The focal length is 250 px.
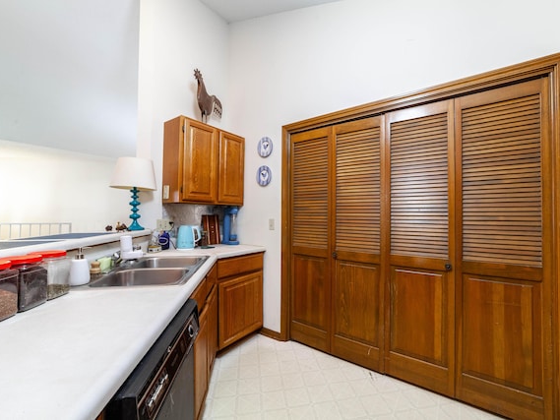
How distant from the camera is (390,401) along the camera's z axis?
5.05 ft

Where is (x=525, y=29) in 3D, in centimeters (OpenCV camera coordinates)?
(141, -104, 136)

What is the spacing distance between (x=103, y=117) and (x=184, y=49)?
1029 mm

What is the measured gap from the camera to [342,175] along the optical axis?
204 cm

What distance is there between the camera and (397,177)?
1764 millimetres

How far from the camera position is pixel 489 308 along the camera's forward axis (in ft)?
4.70

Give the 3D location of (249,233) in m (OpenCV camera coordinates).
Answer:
(-0.31, 0.25, 2.62)

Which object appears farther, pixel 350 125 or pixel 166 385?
pixel 350 125

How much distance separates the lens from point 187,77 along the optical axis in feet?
8.24

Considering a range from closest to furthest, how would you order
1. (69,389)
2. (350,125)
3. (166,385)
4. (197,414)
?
(69,389)
(166,385)
(197,414)
(350,125)

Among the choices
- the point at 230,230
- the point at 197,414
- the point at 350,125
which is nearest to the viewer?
the point at 197,414

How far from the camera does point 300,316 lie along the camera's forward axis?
2.26 metres

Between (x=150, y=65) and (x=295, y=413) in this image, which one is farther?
(x=150, y=65)

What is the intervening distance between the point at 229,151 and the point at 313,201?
3.23ft

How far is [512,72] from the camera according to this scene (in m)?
1.37

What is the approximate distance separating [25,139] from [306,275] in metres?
2.11

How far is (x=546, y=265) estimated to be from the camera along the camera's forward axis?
1.28m

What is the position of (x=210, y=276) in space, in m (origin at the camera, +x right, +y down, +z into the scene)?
(-0.48, 0.47, 1.77)

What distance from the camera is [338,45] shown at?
2111 mm

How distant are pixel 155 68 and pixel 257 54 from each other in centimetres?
102

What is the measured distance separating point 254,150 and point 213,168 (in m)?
0.49

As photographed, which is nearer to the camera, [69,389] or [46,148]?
[69,389]

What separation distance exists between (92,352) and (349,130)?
6.50 feet
